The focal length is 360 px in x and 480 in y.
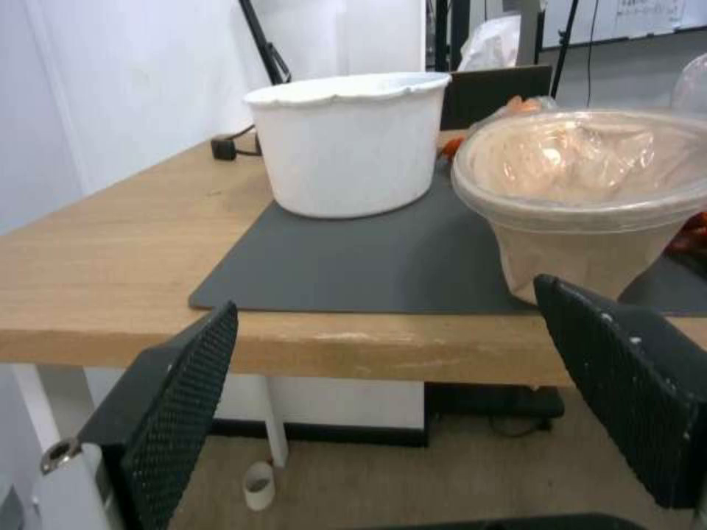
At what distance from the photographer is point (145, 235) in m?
0.377

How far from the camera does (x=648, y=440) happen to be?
7.5 centimetres

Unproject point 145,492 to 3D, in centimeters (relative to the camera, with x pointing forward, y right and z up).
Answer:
(7.0, -4.1, -3.3)

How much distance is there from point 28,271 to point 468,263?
38.8 centimetres

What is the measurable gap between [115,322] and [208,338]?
199 millimetres

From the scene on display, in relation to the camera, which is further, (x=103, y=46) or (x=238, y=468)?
(x=238, y=468)

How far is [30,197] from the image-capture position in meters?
0.823

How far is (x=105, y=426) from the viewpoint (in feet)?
0.227

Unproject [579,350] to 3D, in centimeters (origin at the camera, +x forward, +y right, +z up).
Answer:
(9.8, 6.1, -1.6)

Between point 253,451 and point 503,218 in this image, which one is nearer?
point 503,218

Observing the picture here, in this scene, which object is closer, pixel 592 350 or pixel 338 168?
pixel 592 350

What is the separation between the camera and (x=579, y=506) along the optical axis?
0.947 metres

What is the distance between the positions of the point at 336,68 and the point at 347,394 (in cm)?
68.5

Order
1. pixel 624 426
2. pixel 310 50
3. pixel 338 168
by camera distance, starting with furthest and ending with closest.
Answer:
pixel 310 50 > pixel 338 168 > pixel 624 426

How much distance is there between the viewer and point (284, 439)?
1.111 m

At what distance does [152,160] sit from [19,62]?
29.3cm

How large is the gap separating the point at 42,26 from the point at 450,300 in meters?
1.071

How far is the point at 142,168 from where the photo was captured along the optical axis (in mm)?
918

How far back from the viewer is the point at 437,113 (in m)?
0.365

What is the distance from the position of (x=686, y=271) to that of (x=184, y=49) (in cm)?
91.5

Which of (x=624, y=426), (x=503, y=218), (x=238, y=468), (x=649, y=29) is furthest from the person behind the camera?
(x=649, y=29)

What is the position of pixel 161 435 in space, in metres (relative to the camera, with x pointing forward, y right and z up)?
(0.075, -0.041, -0.026)

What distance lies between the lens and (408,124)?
335 millimetres
